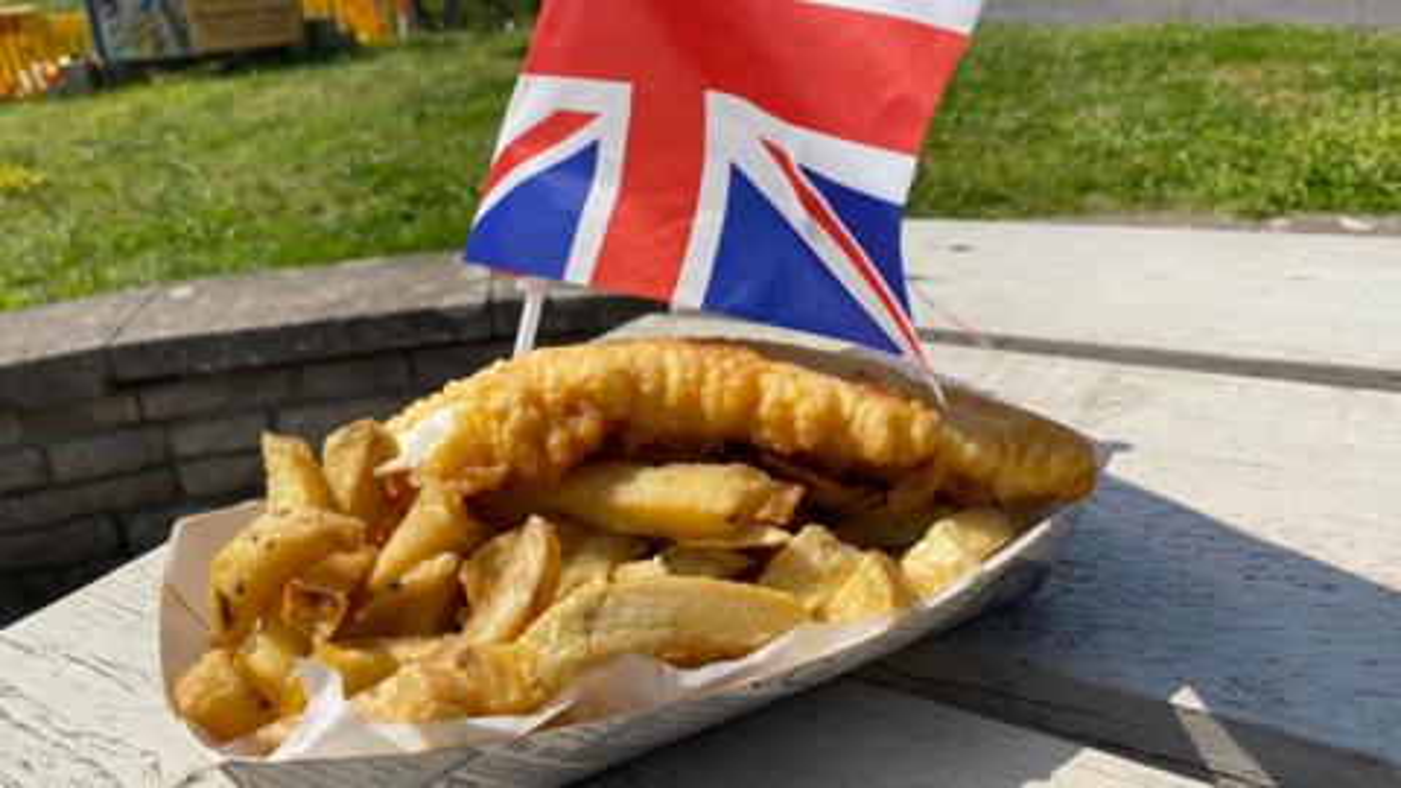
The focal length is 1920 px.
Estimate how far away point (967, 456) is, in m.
0.530
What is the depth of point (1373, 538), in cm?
60.4
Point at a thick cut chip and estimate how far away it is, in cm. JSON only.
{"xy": [664, 500], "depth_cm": 52.3}
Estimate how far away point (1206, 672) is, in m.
0.534
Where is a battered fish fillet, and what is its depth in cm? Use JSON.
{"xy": [734, 410], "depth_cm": 54.2}
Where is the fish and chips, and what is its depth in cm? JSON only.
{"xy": [605, 532], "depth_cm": 54.2}
